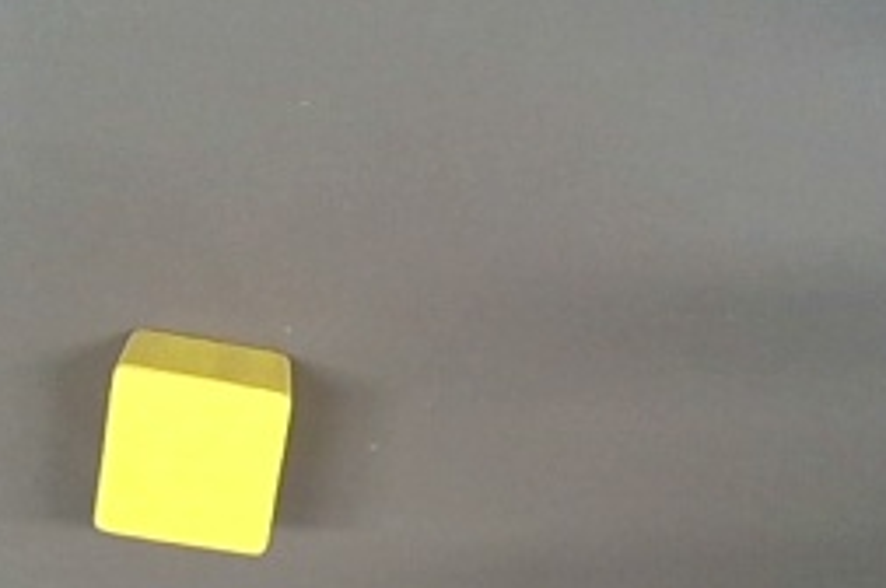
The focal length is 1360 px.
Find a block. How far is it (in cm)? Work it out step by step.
Pixel: (197, 442)
Endpoints: (103, 428), (287, 457)
Span in the image = √((287 - 103)² + (457 - 428)²) = 186 px
Actual span ≈ 5.1 cm
Depth = focal length × actual span / span in the image = 1360 × 5.1 / 186 = 37.3 cm
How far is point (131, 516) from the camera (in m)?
0.380
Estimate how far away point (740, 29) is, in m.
0.395
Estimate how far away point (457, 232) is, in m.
0.409
